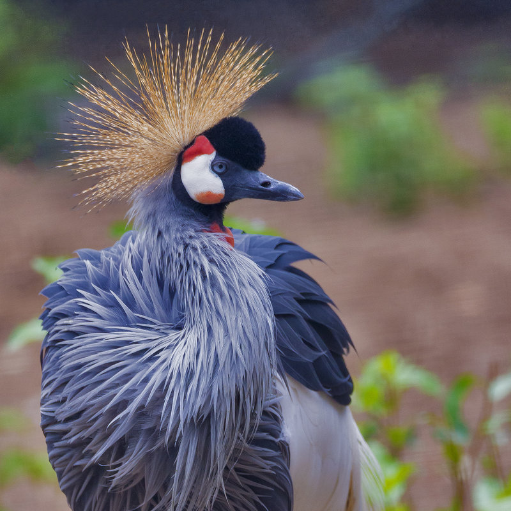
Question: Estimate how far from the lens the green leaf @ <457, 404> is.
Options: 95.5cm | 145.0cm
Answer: 95.5cm

